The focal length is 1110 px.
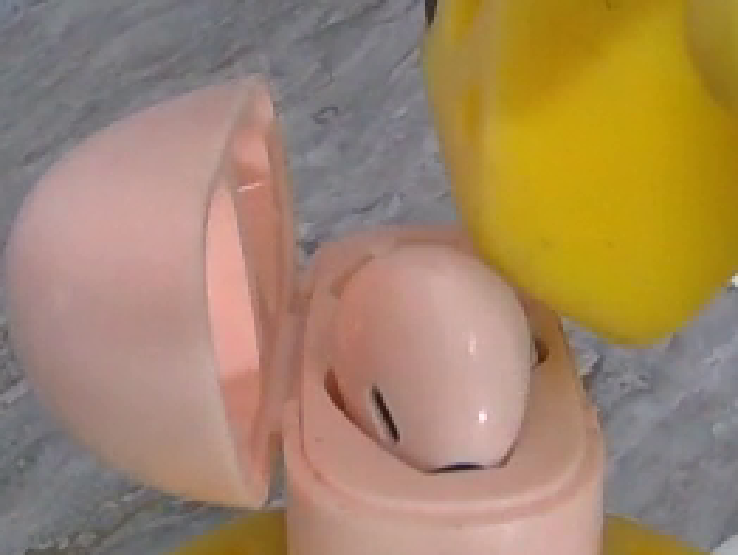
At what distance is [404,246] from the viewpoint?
73mm

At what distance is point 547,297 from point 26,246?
0.034m

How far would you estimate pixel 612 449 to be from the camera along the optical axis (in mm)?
330

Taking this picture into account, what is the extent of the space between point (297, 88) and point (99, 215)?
0.476 meters

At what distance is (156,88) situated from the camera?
22.38 inches

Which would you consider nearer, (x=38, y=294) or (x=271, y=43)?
(x=38, y=294)

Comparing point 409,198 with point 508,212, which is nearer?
point 508,212

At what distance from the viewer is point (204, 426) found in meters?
0.071

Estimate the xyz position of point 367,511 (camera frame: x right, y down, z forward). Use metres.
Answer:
(0.000, 0.013, 0.065)

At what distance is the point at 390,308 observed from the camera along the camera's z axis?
0.069m

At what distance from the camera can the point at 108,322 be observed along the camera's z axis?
0.071 meters

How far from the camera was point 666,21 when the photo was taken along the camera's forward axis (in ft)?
0.230

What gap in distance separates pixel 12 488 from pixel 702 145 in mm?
336

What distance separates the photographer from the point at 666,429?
0.331 meters

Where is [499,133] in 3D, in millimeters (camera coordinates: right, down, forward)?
(9, -9, 72)
